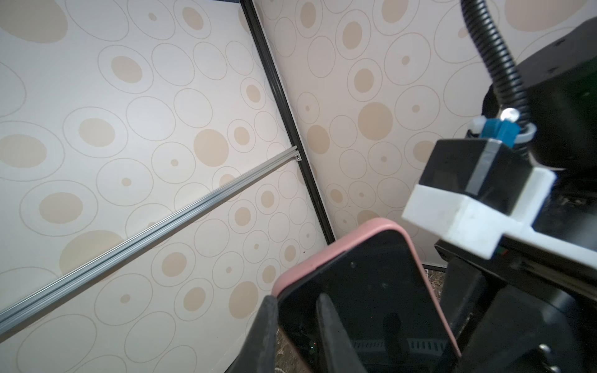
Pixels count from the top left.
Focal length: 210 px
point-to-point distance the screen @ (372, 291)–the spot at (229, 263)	627 mm.
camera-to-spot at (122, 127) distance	493 mm.
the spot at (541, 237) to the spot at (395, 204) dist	631 mm.
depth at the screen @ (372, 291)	101 mm.
